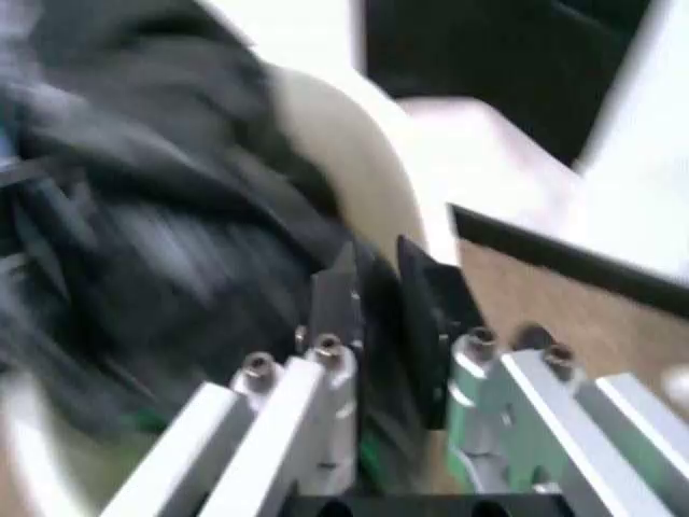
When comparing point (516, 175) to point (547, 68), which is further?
point (516, 175)

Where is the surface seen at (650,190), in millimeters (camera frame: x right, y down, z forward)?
(395, -65, 435)

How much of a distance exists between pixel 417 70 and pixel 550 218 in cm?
26.8

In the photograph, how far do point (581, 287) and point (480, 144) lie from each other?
24.7 cm

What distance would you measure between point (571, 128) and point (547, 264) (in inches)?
9.34

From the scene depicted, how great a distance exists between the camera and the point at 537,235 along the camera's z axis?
550mm

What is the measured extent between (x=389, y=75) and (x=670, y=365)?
0.501 m

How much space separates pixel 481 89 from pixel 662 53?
0.175 m

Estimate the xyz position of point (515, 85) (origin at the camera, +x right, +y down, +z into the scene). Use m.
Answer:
(0.208, -0.153, 0.408)

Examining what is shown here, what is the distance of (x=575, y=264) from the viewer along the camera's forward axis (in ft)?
1.789

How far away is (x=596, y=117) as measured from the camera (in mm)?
352

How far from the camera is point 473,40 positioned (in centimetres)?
41.2

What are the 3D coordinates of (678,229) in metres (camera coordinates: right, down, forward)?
(0.443, -0.028, 0.448)

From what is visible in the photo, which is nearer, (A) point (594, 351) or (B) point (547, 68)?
(B) point (547, 68)

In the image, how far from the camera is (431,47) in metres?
0.431

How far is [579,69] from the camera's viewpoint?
34.5 centimetres

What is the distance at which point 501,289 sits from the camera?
56.9 cm

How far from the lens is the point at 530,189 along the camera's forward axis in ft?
1.669

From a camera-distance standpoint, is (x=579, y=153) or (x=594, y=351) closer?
(x=579, y=153)

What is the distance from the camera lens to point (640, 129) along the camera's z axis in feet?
1.316

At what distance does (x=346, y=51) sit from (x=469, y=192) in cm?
25.3
